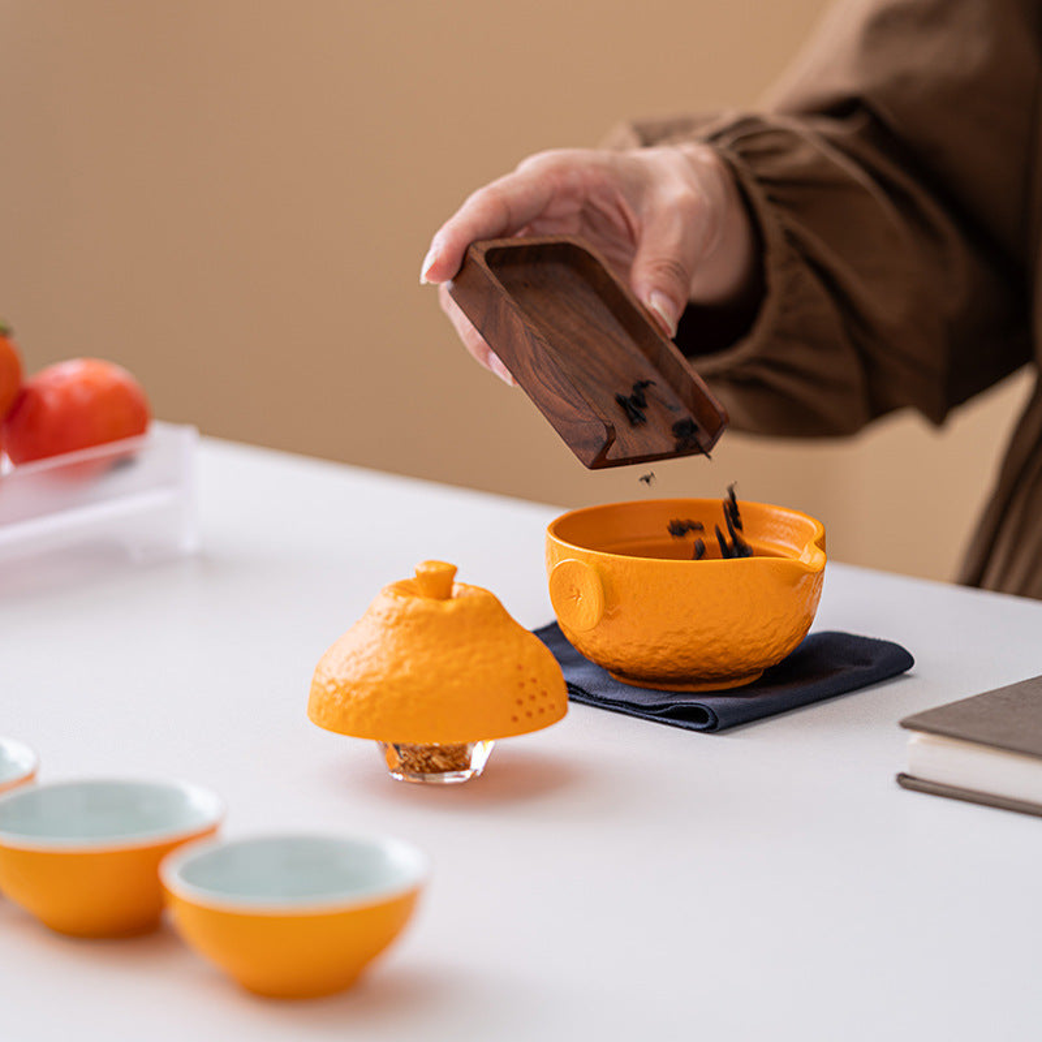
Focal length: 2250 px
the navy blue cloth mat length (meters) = 0.126
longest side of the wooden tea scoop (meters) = 0.123
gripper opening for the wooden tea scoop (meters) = 0.057
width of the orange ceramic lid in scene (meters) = 0.078
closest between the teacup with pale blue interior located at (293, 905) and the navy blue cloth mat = teacup with pale blue interior
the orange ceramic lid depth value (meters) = 0.722
